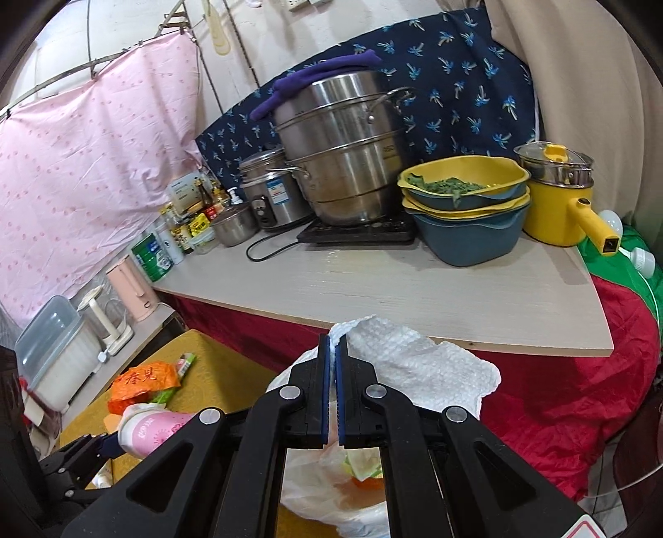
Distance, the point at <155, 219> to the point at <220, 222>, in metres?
0.515 m
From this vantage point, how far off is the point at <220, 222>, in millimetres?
830 mm
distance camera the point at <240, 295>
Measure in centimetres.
55.6 cm
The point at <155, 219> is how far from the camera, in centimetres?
101.5 cm
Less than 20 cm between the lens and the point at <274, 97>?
no
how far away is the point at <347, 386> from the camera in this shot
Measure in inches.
3.3 in
